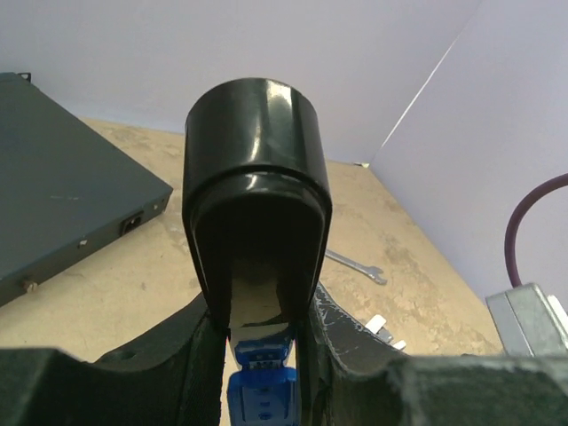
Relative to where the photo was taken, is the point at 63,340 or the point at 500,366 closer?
the point at 500,366

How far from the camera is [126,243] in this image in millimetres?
452

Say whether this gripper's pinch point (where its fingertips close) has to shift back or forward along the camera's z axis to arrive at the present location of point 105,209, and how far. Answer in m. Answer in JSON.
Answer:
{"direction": "forward", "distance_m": 0.269}

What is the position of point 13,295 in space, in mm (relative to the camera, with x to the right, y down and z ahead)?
(-242, 74, 341)

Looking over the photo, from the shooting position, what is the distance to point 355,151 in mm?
965

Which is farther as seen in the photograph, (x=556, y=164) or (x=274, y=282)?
(x=556, y=164)

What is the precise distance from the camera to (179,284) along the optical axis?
44.3 centimetres

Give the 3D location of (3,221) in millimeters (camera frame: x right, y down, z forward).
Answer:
(-258, 8, 350)

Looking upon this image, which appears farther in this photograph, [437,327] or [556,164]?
[556,164]

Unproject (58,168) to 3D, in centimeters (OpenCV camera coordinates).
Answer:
(-25.4, -5.0, 43.1)

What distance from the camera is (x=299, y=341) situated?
0.12m

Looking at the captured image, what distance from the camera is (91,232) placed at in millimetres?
388

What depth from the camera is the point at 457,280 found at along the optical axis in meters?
0.76

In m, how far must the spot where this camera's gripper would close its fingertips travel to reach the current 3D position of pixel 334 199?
0.64

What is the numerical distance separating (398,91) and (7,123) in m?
0.75

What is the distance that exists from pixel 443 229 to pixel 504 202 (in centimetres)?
14.2

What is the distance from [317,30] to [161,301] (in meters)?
0.54

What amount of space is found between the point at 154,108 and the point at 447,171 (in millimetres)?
617

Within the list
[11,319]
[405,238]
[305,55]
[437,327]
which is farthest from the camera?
[405,238]

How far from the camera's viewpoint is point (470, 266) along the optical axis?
781 millimetres

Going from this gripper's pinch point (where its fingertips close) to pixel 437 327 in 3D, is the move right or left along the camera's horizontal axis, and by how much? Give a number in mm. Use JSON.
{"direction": "right", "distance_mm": 252}

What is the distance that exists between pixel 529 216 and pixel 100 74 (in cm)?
77.8

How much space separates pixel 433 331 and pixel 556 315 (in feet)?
1.59

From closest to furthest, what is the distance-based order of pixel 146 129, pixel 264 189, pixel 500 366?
1. pixel 500 366
2. pixel 264 189
3. pixel 146 129

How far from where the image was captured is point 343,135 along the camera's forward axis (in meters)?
0.91

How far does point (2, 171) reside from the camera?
1.287ft

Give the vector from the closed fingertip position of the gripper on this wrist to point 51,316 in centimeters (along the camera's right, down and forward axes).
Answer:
(-20.8, 6.8, 20.1)
